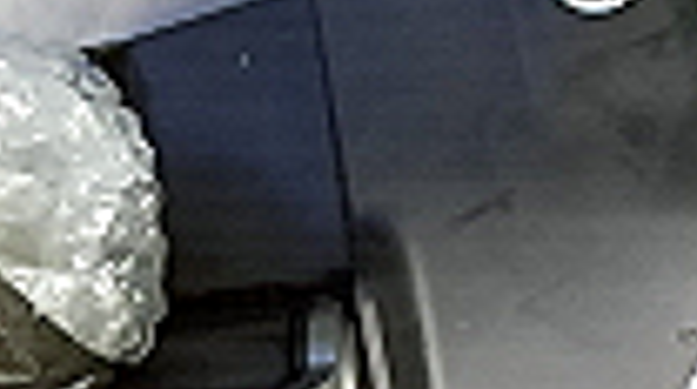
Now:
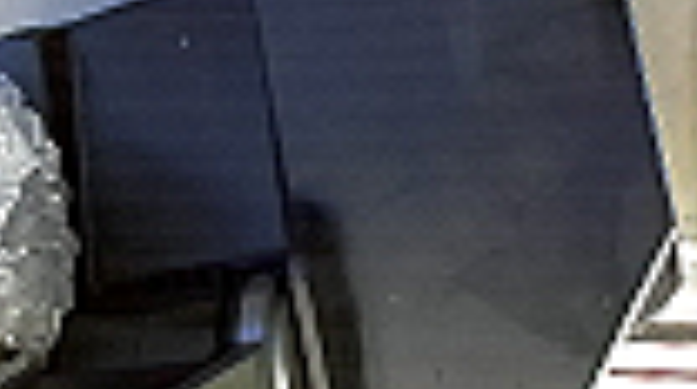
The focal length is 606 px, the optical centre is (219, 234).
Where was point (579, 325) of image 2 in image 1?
[659, 356]
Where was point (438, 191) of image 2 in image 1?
[509, 217]
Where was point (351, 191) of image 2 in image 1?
[419, 215]
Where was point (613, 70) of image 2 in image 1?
[696, 96]
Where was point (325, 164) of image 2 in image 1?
[391, 188]
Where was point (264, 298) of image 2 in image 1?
[332, 323]
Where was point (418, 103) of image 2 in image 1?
[489, 128]
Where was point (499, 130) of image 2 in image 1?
[574, 157]
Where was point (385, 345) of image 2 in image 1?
[452, 371]
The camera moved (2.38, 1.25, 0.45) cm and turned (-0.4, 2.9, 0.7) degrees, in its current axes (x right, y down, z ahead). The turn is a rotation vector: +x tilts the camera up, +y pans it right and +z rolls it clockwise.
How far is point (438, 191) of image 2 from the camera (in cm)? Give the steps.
In image 1: (509, 217)
Lens distortion: small
With the camera's turn undone = (509, 217) rotated by (0.4, -2.9, -0.7) degrees = (472, 210)
Shift in x = 472 − 438 = 34 px
Pixels from centre = 472 − 219 = 253 px
Depth = (focal length × move right − pixels from centre × move ahead) ÷ shift = (606 × 2.38 − 253 × 0.45) ÷ 34 = (1442.28 − 113.85) ÷ 34 = 1328.43 ÷ 34 = 39.1 cm
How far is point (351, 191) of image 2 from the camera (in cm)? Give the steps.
In image 1: (419, 215)
Lens distortion: small
With the camera's turn undone = (419, 215) rotated by (0.4, -2.9, -0.7) degrees = (385, 209)
Shift in x = 385 − 351 = 34 px
Pixels from centre = 385 − 219 = 166 px
Depth = (focal length × move right − pixels from centre × move ahead) ÷ shift = (606 × 2.38 − 166 × 0.45) ÷ 34 = (1442.28 − 74.7) ÷ 34 = 1367.58 ÷ 34 = 40.2 cm
